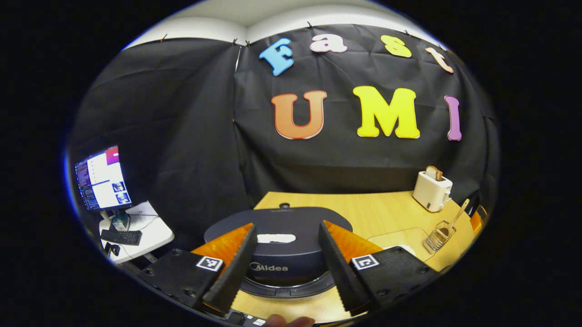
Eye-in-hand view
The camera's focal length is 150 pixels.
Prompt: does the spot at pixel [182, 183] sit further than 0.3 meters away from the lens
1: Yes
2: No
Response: 1: Yes

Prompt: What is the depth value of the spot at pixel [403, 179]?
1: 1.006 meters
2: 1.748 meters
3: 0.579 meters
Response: 3: 0.579 meters

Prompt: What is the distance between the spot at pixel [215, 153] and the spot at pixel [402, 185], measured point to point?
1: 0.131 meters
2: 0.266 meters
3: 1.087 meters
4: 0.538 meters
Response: 3: 1.087 meters

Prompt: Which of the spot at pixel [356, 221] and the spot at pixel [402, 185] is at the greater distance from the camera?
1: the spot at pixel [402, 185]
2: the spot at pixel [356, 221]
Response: 1: the spot at pixel [402, 185]

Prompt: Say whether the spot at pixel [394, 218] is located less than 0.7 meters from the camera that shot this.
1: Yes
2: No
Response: 1: Yes

